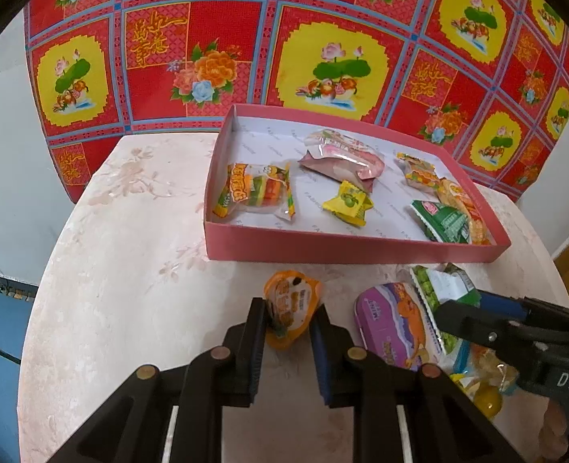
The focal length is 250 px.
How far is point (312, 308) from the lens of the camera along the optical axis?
10.0 cm

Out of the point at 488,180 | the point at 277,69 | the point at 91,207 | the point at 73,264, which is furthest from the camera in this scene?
the point at 488,180

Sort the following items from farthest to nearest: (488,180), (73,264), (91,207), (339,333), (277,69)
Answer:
1. (488,180)
2. (277,69)
3. (91,207)
4. (73,264)
5. (339,333)

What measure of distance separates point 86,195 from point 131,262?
90 mm

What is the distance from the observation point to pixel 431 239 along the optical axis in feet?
0.617

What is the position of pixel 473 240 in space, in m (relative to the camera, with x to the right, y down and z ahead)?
(0.180, 0.006, 0.183)

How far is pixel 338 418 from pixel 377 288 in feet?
0.250

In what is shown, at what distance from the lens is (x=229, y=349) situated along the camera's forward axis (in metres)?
0.079

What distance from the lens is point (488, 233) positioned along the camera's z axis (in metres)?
0.201

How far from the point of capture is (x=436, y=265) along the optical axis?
0.566 feet

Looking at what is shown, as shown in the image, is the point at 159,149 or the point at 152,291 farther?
the point at 159,149

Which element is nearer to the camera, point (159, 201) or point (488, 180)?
point (159, 201)

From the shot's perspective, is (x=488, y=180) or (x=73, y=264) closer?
(x=73, y=264)

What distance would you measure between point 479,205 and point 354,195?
0.178 m

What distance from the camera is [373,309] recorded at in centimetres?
12.2

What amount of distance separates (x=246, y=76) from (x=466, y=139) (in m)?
0.309

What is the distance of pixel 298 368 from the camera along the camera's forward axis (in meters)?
0.111

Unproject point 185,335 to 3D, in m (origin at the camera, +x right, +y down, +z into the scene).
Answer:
(-0.051, 0.053, 0.111)

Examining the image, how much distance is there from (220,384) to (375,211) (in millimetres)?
179

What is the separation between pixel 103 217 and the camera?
0.144 metres

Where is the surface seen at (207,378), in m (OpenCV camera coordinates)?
(-0.024, 0.046, 0.064)

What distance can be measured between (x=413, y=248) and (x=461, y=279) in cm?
4.0

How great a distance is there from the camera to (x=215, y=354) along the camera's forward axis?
0.248ft
